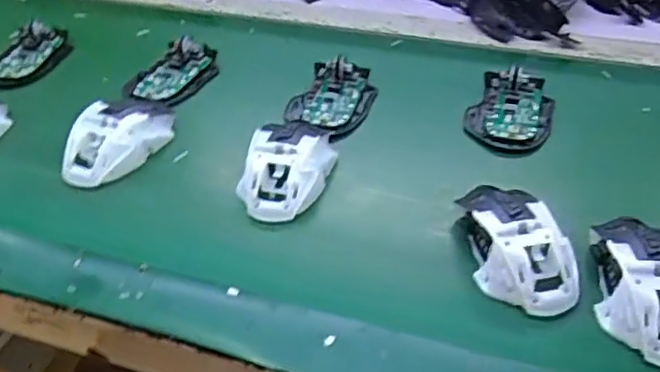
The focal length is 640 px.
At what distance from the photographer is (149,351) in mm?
428

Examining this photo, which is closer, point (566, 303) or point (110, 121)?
point (566, 303)

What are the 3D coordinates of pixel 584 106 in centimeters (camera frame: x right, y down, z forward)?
(23.8, -7.4, 60.1)

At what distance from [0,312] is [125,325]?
110 mm

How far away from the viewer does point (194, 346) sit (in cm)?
40.9

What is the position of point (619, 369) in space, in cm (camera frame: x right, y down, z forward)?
(17.3, 11.0, 38.5)

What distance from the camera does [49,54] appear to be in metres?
0.709

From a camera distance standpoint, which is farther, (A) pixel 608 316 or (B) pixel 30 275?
(B) pixel 30 275

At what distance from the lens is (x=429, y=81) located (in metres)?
0.649

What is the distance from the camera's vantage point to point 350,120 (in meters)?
0.584

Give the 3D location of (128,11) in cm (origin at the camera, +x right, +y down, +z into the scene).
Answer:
(-25.7, -22.3, 82.0)

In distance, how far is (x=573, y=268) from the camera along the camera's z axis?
425 mm

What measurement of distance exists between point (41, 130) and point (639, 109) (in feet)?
1.827

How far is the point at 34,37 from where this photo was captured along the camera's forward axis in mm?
723

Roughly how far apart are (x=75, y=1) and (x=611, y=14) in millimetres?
657

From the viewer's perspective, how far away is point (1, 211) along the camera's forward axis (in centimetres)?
52.3

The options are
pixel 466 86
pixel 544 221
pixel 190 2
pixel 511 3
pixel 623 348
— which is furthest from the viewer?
pixel 190 2

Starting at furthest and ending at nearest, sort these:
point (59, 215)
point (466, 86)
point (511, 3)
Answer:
1. point (511, 3)
2. point (466, 86)
3. point (59, 215)

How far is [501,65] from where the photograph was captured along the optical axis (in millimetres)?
649

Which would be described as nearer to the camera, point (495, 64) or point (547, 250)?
point (547, 250)

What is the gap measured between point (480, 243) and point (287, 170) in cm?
15.6

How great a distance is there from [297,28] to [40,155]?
31.8cm

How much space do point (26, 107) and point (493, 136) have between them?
44.4 cm
